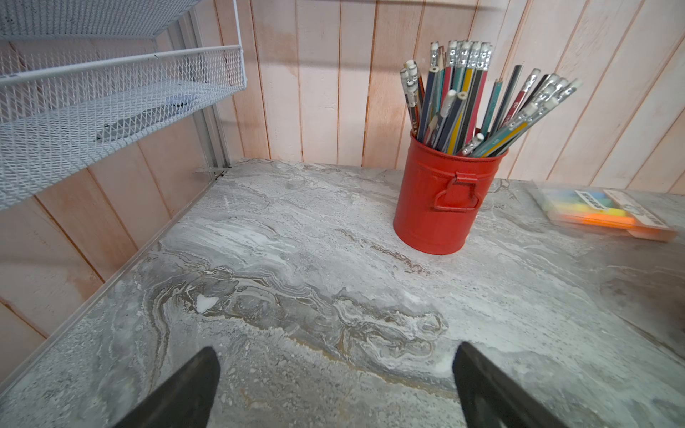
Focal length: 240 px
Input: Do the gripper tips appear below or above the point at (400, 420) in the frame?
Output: In the frame, the gripper tips are above the point at (400, 420).
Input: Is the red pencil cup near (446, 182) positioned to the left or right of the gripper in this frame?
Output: Right for the red pencil cup near (446, 182).
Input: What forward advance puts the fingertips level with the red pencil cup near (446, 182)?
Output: 16.0 centimetres ahead.
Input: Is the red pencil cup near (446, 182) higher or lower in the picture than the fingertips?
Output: In the picture, the red pencil cup near (446, 182) appears higher than the fingertips.
